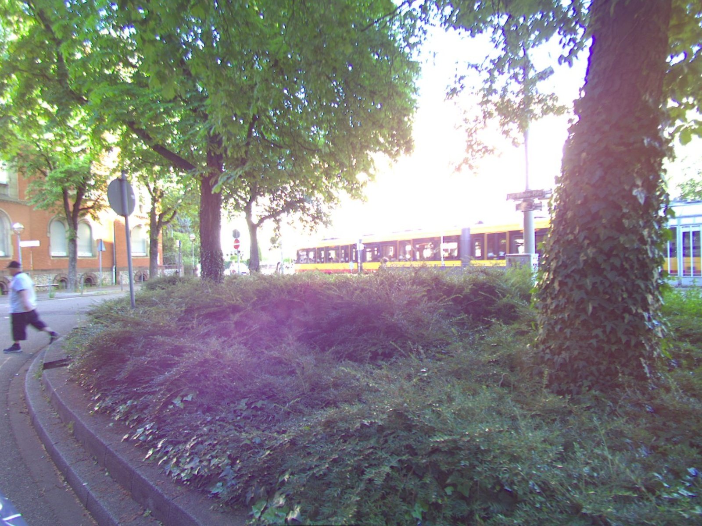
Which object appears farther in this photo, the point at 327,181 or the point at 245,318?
the point at 327,181

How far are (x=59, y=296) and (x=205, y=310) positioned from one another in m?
23.0

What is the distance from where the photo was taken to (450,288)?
21.3 feet

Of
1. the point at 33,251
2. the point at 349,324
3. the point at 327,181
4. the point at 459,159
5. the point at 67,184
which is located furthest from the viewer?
the point at 33,251

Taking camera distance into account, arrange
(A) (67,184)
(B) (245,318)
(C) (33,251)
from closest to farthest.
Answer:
(B) (245,318) < (A) (67,184) < (C) (33,251)

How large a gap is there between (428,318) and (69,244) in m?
30.3

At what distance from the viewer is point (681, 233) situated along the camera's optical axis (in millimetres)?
3078

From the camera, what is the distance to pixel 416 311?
5.62 meters

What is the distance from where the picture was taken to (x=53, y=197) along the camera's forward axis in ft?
73.9

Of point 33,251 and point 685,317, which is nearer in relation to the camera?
point 685,317

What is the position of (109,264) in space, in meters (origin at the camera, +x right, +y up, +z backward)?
(-17.71, -0.09, -31.03)

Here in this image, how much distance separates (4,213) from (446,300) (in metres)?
27.0

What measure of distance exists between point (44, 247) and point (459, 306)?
28693mm

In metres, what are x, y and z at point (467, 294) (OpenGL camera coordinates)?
(1.67, -0.44, -6.40)

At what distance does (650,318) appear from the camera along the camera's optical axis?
311 cm

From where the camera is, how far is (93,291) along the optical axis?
26514mm

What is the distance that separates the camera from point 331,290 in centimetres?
590

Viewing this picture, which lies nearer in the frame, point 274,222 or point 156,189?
point 274,222

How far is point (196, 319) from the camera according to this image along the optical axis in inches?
209

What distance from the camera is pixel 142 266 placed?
33499 mm

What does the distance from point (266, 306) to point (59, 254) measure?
2864cm

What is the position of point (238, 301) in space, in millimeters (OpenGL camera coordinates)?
(-1351, -446, -5153)

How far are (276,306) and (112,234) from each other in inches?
1206
